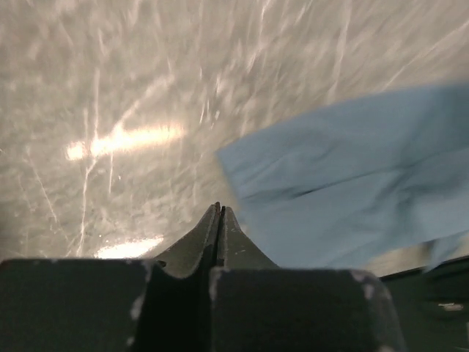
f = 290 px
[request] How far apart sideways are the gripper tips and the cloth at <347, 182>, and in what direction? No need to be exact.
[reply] right 15 centimeters
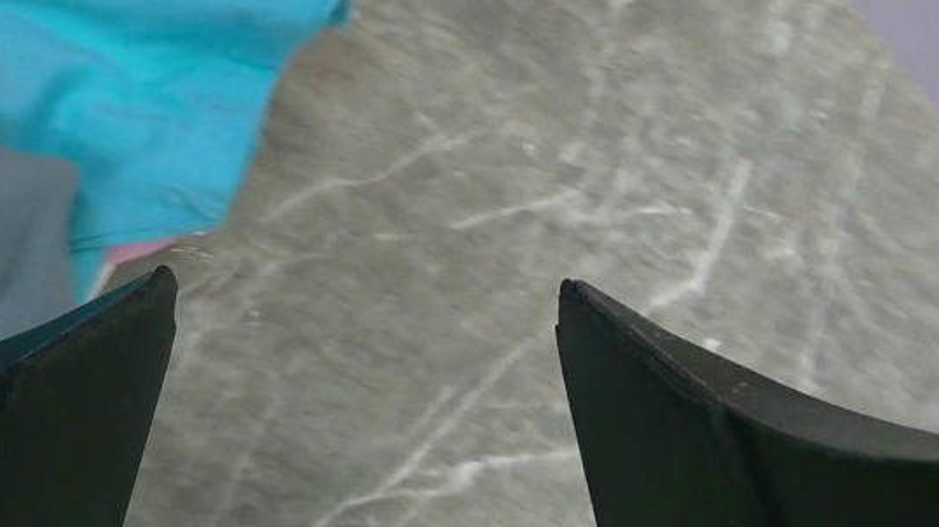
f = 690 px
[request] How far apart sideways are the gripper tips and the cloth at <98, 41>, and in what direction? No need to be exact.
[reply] left 9 centimeters
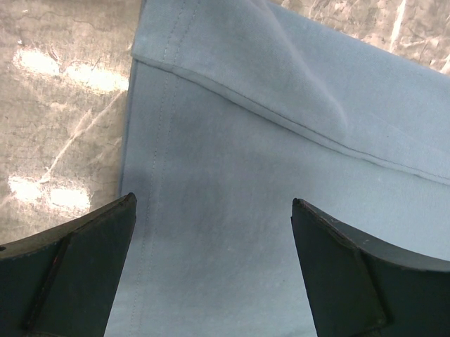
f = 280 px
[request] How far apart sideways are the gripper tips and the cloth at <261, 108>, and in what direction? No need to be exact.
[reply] right 3 centimeters
